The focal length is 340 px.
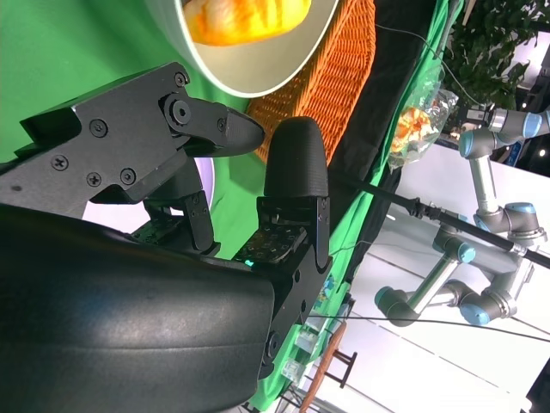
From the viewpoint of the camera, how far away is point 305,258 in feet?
0.47

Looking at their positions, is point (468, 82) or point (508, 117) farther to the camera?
point (468, 82)

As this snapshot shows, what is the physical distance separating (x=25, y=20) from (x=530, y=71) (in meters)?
4.84

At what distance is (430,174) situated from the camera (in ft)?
5.85

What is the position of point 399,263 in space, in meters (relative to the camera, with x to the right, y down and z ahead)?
(0.655, 0.319, 1.824)

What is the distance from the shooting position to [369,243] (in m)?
1.31

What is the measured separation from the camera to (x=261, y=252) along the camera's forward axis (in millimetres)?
147

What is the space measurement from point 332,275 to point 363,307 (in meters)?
0.95

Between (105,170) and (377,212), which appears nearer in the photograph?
(105,170)

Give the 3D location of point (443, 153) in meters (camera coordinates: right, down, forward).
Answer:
(0.874, -0.276, 1.776)

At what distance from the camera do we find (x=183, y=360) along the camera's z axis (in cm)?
7.4

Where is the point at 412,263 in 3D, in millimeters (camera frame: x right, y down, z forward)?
(717, 315, 1801)

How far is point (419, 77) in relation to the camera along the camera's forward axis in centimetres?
98.9

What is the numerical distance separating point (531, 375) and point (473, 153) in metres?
1.15

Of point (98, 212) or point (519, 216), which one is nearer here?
point (98, 212)

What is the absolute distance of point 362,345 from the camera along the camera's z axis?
1859 millimetres

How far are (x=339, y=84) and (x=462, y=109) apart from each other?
738 mm

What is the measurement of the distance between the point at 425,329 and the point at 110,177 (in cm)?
200.5

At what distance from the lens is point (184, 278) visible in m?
0.08

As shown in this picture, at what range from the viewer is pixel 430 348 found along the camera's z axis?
176.8 cm

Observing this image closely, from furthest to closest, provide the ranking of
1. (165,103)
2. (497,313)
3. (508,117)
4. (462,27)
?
(462,27) > (497,313) > (508,117) > (165,103)

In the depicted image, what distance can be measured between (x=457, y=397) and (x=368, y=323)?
21.90 inches

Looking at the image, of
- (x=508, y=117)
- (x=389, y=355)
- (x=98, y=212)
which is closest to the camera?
(x=98, y=212)
